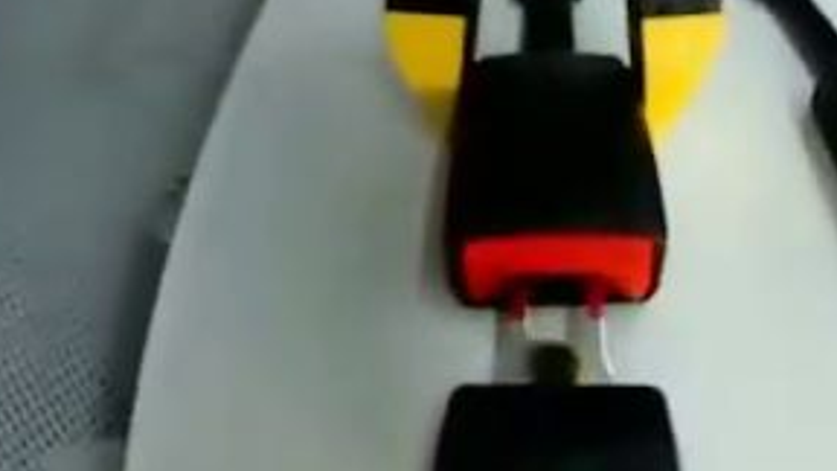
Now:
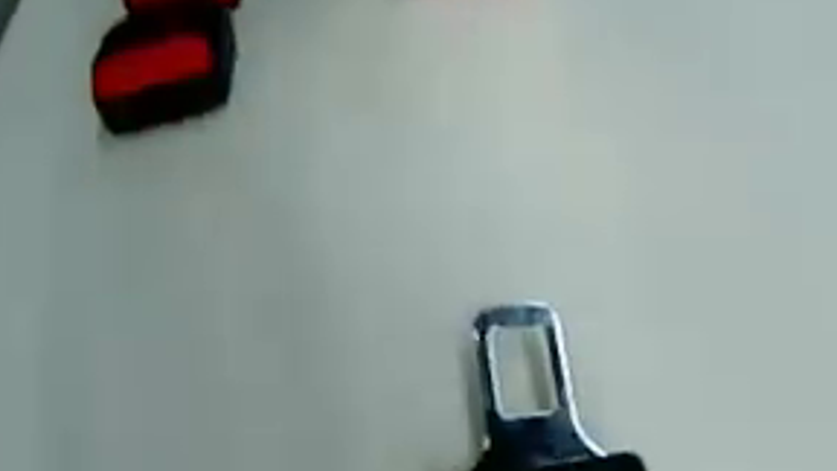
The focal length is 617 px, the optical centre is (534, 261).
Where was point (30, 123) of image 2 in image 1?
[270, 405]
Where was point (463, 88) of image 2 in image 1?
out of view
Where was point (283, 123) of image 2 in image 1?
out of view
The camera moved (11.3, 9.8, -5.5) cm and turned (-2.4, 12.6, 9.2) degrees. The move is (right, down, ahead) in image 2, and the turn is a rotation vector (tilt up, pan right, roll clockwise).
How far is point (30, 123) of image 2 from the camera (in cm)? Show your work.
Same point in image 1: (270, 405)
Lens distortion: too large to triangulate
Depth by eye ~ 18.1 cm
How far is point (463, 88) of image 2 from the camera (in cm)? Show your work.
Same point in image 1: out of view, so can't triangulate
Depth by eye ~ 20.3 cm
